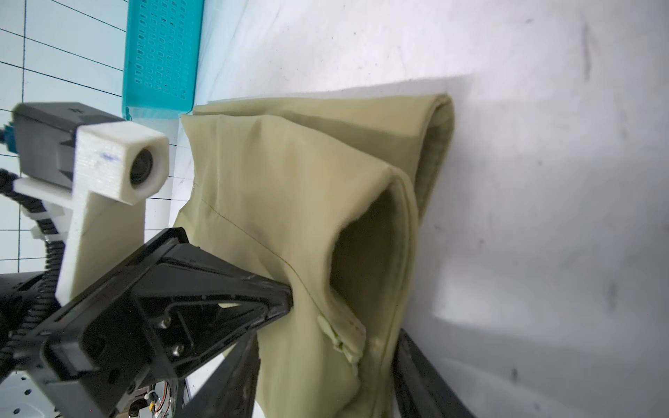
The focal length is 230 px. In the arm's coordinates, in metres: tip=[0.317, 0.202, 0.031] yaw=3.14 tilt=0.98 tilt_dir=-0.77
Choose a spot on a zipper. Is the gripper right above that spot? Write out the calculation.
Zipper: at (338, 344)
Where the gripper would land: (332, 340)
Offset right in the picture ≈ 0.002 m
Offset up in the picture ≈ -0.001 m
Picture right, in the arm's axes = (cos(yaw), sin(yaw)) = (cos(3.14), sin(3.14)) = (-1.000, 0.002)
Picture up, in the arm's axes = (-sin(yaw), cos(yaw)) = (-0.002, -1.000)
Move = offset right × picture right + offset up × picture up = 0.002 × (-1.000, 0.002) + (-0.001) × (-0.002, -1.000) = (-0.002, 0.001) m
Goal = tip + move = (0.317, 0.202) + (-0.002, 0.001) = (0.315, 0.203) m
Length of the move = √((-0.002)² + 0.001²) = 0.002 m
Lined up (within 0.02 m)? 0.002 < 0.02, so yes
